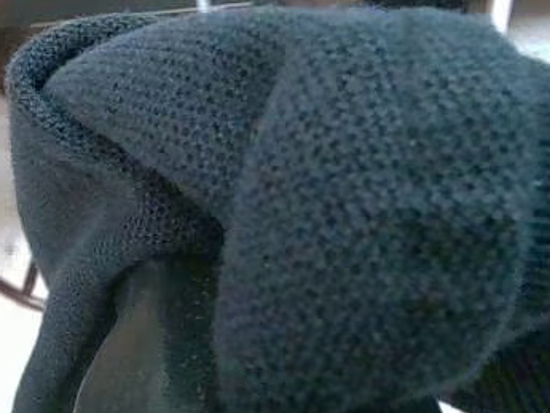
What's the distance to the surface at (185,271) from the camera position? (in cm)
7 cm, roughly.
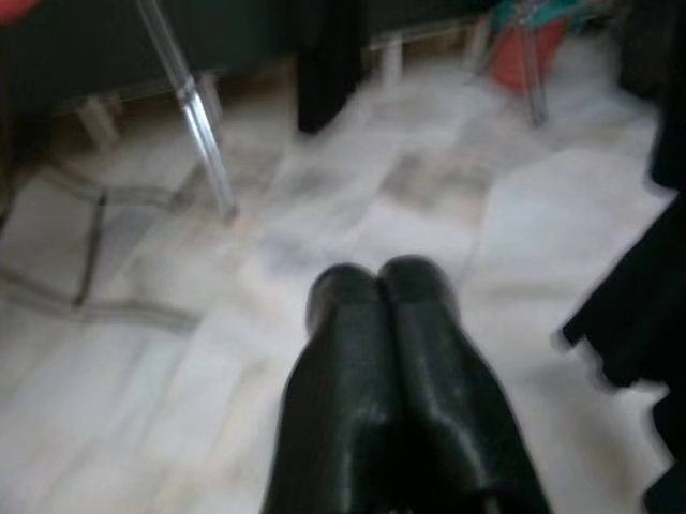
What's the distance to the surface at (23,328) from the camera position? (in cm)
98 cm, roughly.
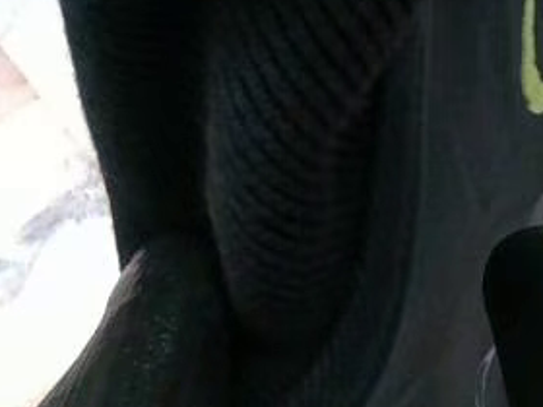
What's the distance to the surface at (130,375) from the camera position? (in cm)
7 cm, roughly.
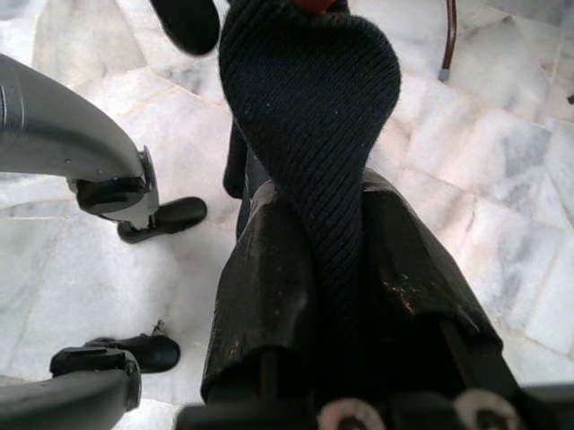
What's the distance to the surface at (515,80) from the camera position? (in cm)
95 cm, roughly.
